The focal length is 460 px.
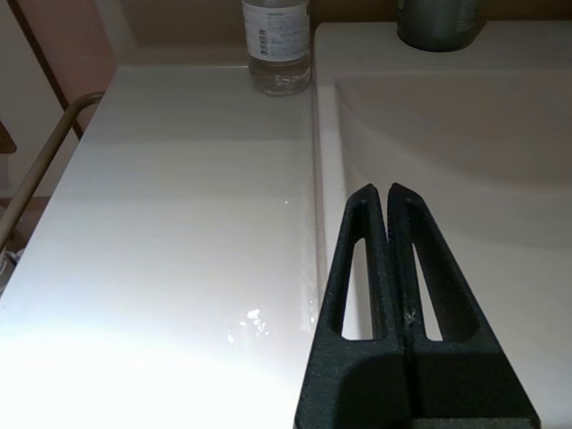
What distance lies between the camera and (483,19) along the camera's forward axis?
0.47 meters

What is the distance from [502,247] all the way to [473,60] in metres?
0.18

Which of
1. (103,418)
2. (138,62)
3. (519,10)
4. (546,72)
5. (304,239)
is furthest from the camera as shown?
(138,62)

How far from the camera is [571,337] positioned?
340 millimetres

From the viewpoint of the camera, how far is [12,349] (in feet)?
0.99

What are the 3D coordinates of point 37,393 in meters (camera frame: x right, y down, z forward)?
(-0.142, 0.104, 0.281)

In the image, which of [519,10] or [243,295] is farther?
[519,10]

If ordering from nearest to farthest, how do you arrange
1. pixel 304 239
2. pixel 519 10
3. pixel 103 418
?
pixel 103 418, pixel 304 239, pixel 519 10

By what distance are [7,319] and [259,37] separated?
1.019 feet

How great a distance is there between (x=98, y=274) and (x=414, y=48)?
339 mm

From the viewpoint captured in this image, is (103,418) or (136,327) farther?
(136,327)

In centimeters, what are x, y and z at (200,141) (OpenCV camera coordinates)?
(-7.7, -6.7, 43.7)

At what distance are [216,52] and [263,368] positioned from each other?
36.9 centimetres

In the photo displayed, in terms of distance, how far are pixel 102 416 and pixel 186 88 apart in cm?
34.1

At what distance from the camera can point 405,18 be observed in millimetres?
423

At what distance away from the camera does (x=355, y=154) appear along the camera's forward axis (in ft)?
1.30

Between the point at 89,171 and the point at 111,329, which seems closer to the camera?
the point at 111,329

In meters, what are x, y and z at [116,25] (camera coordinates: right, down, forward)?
(-0.174, -0.196, 0.501)

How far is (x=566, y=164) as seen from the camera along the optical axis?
434 millimetres

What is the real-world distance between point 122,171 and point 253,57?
6.63 inches

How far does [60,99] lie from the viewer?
22.84 inches

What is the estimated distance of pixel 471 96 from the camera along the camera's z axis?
16.18 inches

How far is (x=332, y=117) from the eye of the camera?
35.8cm
